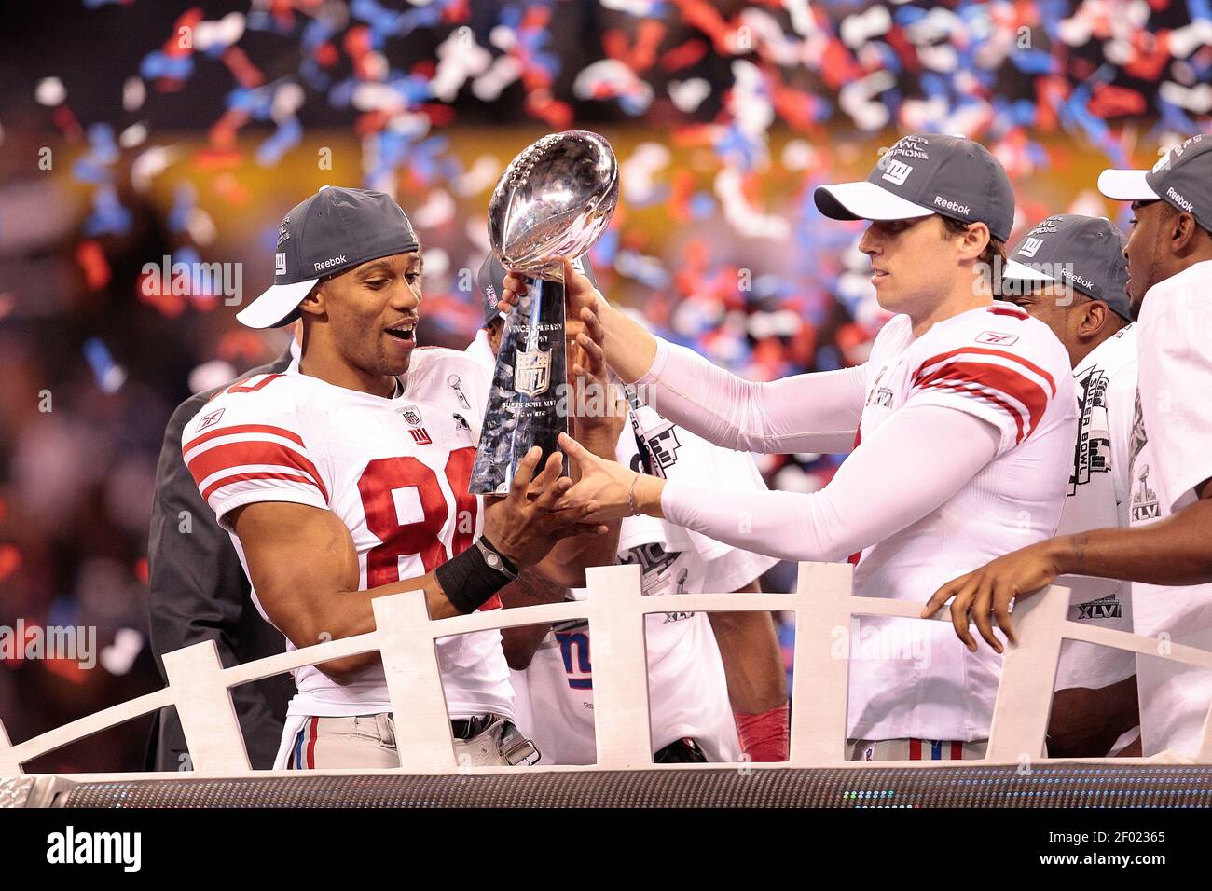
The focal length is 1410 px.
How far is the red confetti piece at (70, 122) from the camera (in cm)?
415.2
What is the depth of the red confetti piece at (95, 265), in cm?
409.8
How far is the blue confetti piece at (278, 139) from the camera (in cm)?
417.6
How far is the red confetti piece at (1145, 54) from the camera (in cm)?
419.1
